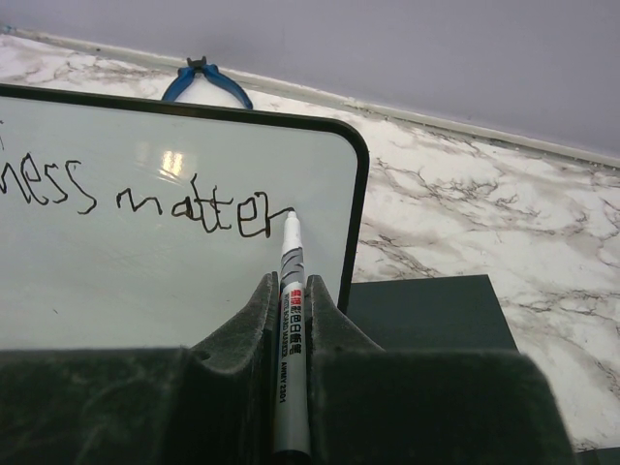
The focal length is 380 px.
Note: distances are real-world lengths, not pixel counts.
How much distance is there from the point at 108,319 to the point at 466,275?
0.32 m

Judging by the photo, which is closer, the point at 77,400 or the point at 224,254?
the point at 77,400

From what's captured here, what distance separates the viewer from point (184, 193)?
203mm

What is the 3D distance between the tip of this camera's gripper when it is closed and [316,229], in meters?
0.06

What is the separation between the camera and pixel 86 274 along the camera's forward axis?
241 mm

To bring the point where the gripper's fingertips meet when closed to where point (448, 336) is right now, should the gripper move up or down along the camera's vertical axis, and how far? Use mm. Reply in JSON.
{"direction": "down", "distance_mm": 65}

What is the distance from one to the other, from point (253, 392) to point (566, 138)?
586mm

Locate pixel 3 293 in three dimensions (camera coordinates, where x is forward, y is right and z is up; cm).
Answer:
(25.9, -21.4, -4.0)

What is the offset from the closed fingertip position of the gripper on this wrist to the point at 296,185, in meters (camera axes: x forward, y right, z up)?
(0.043, -0.002, 0.045)

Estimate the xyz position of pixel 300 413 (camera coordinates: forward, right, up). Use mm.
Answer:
(83, -3, -39)

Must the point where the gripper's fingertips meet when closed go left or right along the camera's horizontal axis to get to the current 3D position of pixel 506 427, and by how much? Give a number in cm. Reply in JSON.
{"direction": "right", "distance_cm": 2.1}

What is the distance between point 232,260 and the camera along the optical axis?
0.721ft

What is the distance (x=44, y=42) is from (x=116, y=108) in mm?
603

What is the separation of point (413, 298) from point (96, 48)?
626 mm

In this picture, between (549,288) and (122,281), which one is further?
(549,288)

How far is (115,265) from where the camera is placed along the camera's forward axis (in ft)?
0.77

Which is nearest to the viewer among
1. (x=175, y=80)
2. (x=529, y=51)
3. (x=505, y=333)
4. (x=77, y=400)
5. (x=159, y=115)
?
(x=77, y=400)

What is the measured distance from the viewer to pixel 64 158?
0.20m

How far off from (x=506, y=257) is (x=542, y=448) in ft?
1.34

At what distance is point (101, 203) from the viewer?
0.21 metres

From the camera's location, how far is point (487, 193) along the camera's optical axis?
17.65 inches

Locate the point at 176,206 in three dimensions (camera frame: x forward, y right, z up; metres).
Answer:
(0.208, -0.075, 0.016)

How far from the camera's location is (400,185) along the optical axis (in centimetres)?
45.0

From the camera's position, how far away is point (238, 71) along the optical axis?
0.58m

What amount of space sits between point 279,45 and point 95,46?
12.47 inches

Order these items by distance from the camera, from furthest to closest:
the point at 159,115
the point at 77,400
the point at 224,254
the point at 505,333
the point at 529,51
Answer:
the point at 529,51
the point at 505,333
the point at 224,254
the point at 159,115
the point at 77,400
